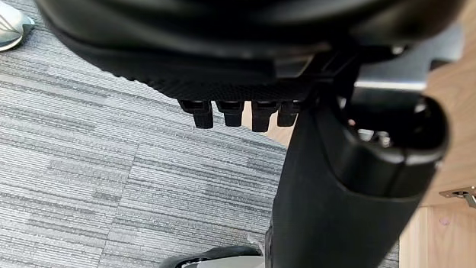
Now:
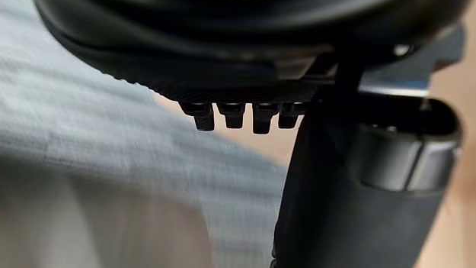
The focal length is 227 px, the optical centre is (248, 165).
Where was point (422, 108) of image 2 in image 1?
on the gripper
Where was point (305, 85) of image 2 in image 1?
on the gripper
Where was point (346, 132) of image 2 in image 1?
on the gripper
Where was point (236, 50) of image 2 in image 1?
on the gripper
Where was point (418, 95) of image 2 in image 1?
moved
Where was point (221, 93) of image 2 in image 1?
on the gripper
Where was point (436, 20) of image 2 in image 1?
on the gripper
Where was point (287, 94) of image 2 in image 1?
on the gripper
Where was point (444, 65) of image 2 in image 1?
on the gripper
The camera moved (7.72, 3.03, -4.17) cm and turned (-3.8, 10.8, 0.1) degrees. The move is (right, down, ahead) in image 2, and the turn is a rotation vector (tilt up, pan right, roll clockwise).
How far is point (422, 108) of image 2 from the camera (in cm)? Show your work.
Match in image 1: it moves with the camera, so can't triangulate
Depth ≈ 4.7 cm
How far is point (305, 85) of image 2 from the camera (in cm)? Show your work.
Match in image 1: it moves with the camera, so can't triangulate
Depth ≈ 6.1 cm
